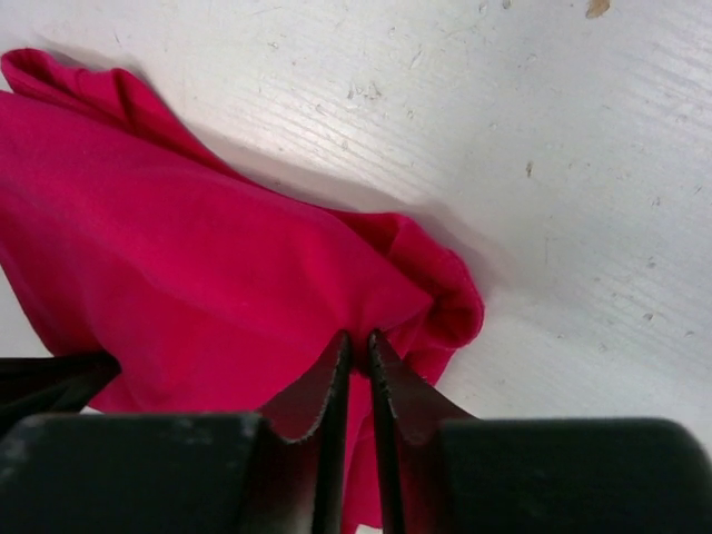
How far back from the lens is the spot at pixel (486, 294)? Give it in millimeters. -> 169 mm
Check whether the spot at pixel (471, 438) lies at a greater depth than the spot at pixel (174, 29). -> no
From the camera's viewpoint, is the spot at pixel (191, 501) closer in than the spot at pixel (55, 260)? -> yes
Tell me the distance between the camera and the spot at pixel (397, 328). Give it in millimeters. -> 158 mm
The spot at pixel (27, 109) — depth? Give it in millimeters. -> 181 mm
